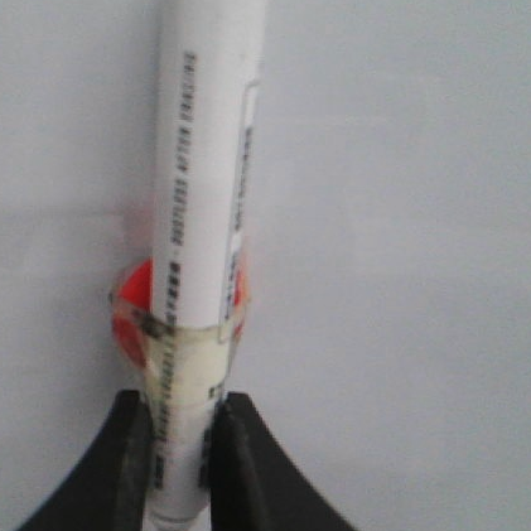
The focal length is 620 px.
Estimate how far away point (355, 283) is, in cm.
13.7
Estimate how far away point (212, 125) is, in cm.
8.3
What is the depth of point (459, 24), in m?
0.107
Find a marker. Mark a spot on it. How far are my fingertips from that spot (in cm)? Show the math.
Where the fingertips would meet: pixel (182, 438), depth ≈ 11.6 cm
Marker: pixel (213, 22), depth ≈ 7.7 cm
Ahead = object depth - fingertip depth = 7.7 - 11.6 = -3.9 cm
Right of the fingertips ≈ 0.4 cm
Down from the fingertips ≈ -6.2 cm
Total distance = √(ahead² + right² + down²) = √((-3.9)² + 0.4² + (-6.2)²) = 7.3 cm
